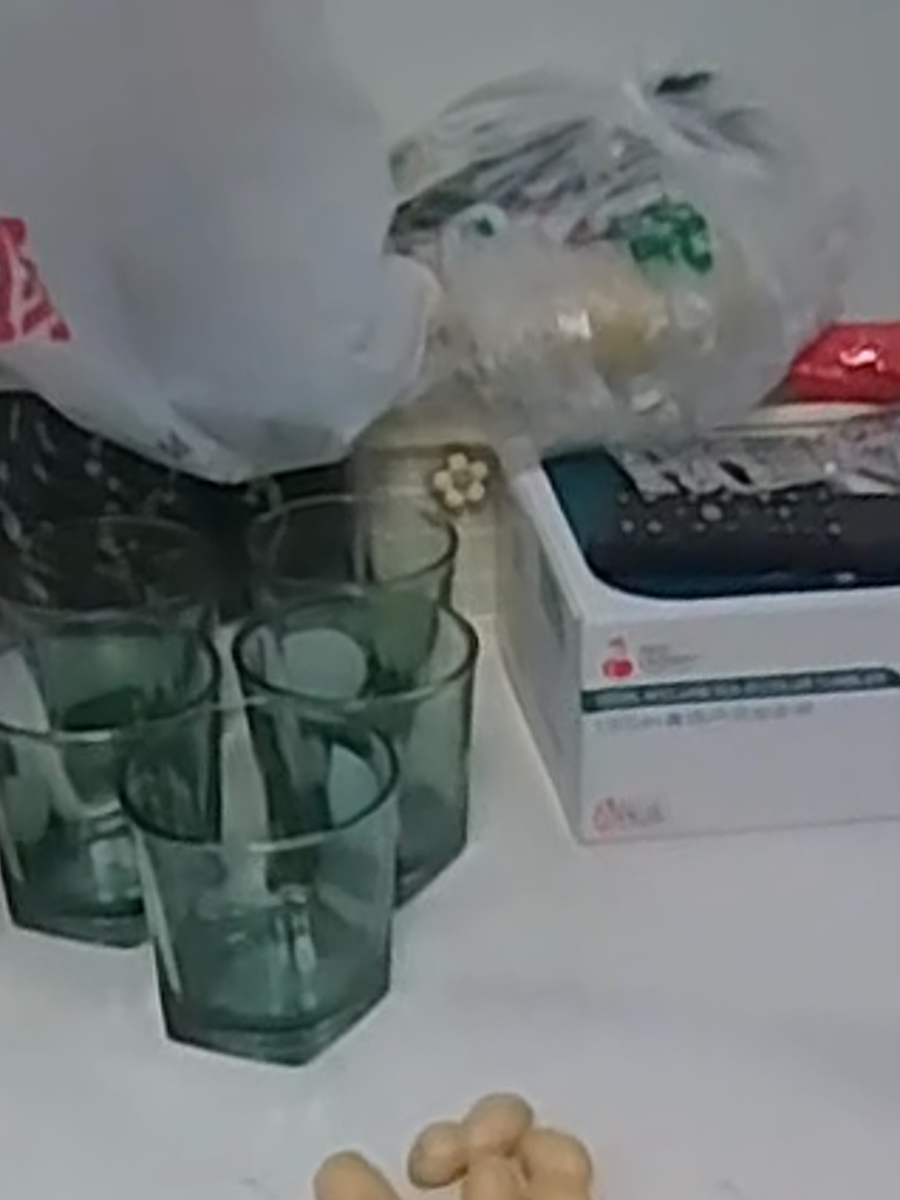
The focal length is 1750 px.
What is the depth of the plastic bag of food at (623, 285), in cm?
69.1
